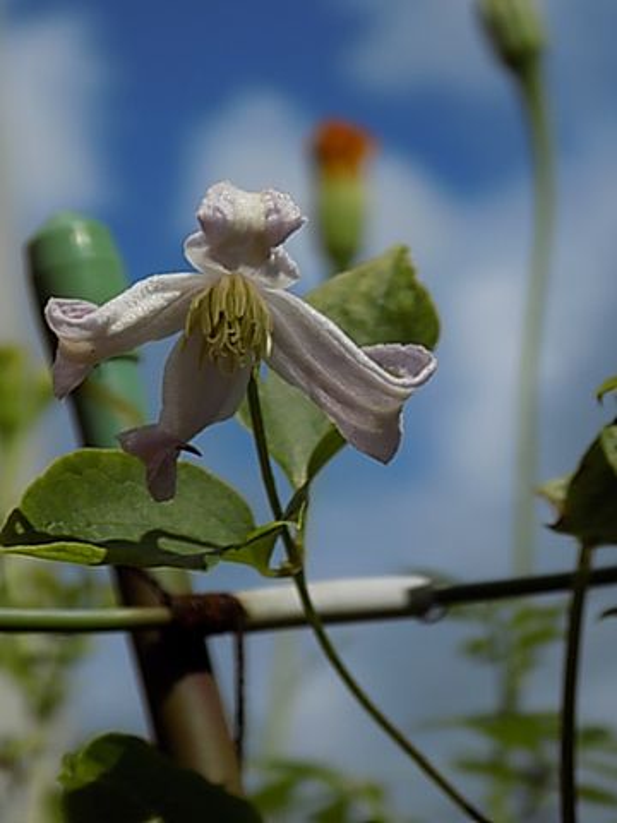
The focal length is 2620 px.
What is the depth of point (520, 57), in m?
0.830
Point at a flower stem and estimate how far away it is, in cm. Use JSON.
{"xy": [533, 323], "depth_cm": 71.8}
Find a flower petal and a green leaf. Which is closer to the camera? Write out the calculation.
Flower petal: pixel (184, 412), depth ~ 30.7 cm
Green leaf: pixel (367, 323), depth ~ 34.3 cm
Compare the depths: 30.7 < 34.3
Answer: flower petal
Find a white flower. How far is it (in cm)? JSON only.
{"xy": [237, 336], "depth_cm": 30.4}
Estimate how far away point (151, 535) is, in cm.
31.0
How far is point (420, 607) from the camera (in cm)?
36.0
